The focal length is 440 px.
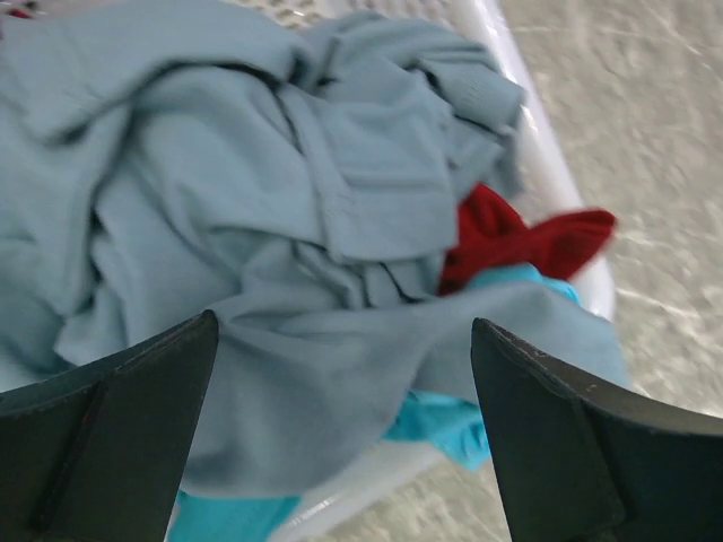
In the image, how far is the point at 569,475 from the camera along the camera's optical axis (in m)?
0.079

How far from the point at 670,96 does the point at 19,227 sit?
43.3 cm

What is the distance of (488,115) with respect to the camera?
20.0 cm

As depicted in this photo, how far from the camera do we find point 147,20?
0.151 metres

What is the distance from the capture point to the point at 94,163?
5.61 inches

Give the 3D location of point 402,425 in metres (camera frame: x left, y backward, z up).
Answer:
(-0.021, -0.218, -0.075)

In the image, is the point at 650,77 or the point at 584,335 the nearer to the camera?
the point at 584,335

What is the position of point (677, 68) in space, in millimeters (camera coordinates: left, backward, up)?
(-251, -345, 162)

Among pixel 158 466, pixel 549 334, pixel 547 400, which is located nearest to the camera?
pixel 547 400

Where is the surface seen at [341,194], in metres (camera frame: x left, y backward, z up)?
(0.007, -0.167, 0.030)

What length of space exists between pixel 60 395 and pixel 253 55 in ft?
0.406

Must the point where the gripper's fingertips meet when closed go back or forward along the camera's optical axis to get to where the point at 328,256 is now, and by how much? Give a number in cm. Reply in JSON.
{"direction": "forward", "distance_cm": 1.9}

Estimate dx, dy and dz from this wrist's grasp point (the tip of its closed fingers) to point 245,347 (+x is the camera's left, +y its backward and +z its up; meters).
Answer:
(0.036, -0.012, -0.009)

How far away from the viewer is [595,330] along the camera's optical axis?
0.623ft

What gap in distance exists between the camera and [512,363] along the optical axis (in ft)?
0.355

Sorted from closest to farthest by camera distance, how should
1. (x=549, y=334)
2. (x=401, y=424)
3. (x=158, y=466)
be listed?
(x=158, y=466)
(x=549, y=334)
(x=401, y=424)

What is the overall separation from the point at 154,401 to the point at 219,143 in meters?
0.090

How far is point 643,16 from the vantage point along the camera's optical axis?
33.6 centimetres

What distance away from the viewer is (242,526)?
199 millimetres

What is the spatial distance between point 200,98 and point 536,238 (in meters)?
0.156

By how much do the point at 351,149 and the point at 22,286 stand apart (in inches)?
5.38

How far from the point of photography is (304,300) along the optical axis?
0.552ft

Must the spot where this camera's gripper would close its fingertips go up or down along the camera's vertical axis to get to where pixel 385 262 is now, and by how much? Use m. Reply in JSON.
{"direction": "up", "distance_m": 0.022}

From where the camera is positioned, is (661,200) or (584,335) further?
(661,200)

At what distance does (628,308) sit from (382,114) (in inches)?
11.42

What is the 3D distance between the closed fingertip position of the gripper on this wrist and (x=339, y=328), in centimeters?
1.9

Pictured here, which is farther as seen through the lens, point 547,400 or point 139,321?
point 139,321
